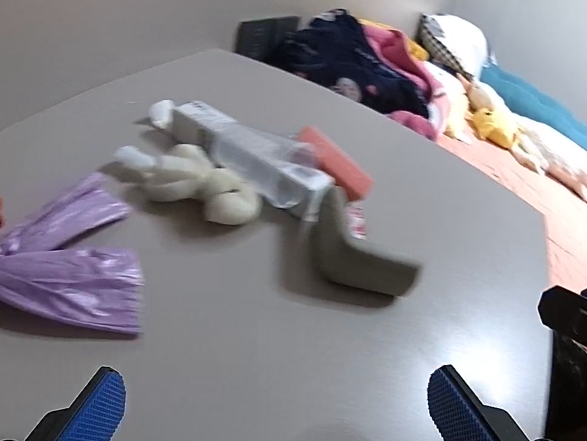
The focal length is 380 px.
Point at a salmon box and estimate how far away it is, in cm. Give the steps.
Position in the image: (338, 165)
Endpoints: (303, 127), (366, 195)
Span in the image = sqrt((366 - 303)^2 + (195 - 127)^2) = 93 px
Physical span: about 6.6 cm
Distance from the camera = focal length * physical span / span in the image = 380 * 6.6 / 93 = 27.0 cm
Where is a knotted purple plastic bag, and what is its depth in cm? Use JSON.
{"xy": [46, 271], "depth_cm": 16.7}
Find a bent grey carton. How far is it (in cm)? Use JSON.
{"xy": [356, 259], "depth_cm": 20.6}
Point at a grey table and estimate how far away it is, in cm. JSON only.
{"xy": [253, 350], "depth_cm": 18.5}
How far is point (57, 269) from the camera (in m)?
0.170
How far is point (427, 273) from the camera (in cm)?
25.0
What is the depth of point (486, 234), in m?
0.302
